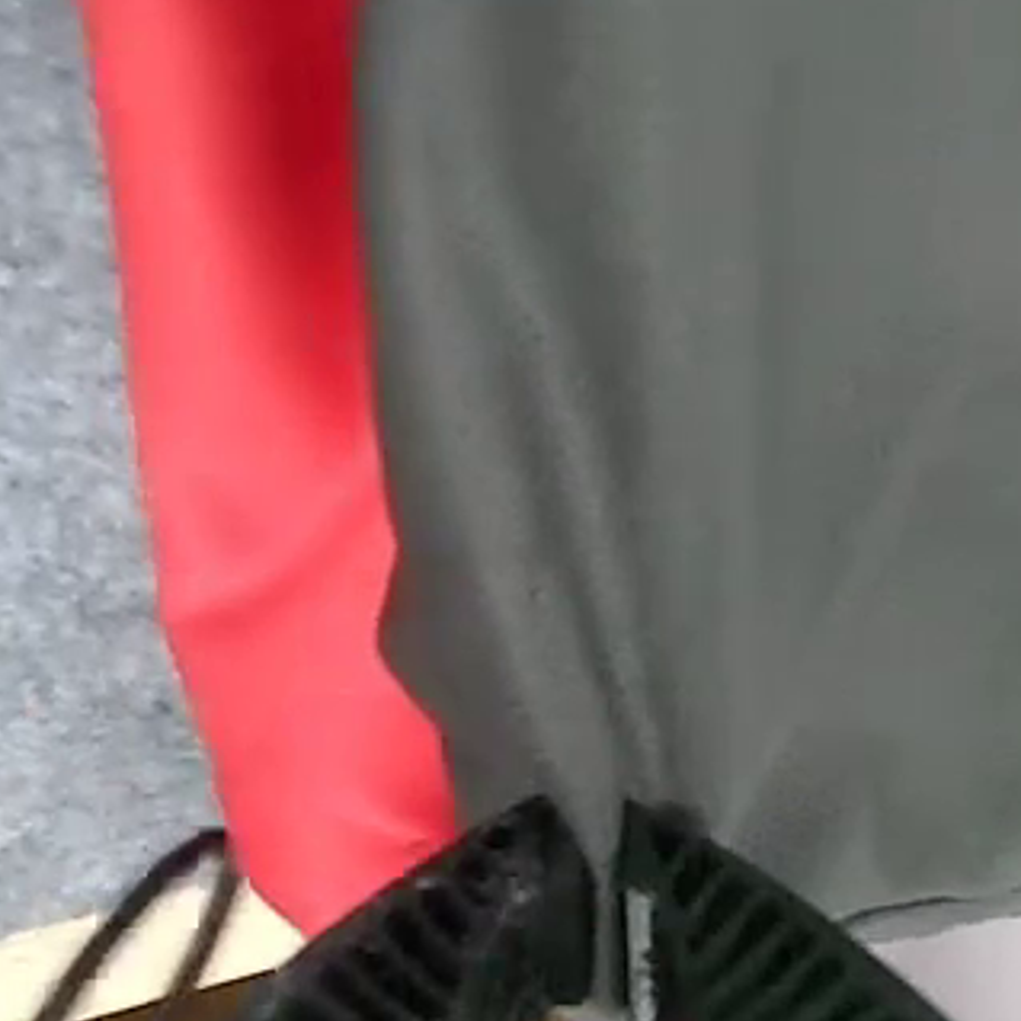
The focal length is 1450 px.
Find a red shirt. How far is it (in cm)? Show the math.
Pixel: (244, 388)
Edges: (132, 425), (371, 400)
Size in pixels = √((371 − 132)² + (425 − 400)²) = 240 px
Actual size ≈ 2.6 cm
Distance = focal length × actual size / size in pixels = 1450 × 2.6 / 240 = 15.7 cm
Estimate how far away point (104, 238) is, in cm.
14.9
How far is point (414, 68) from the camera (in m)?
0.142
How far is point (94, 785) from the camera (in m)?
0.170
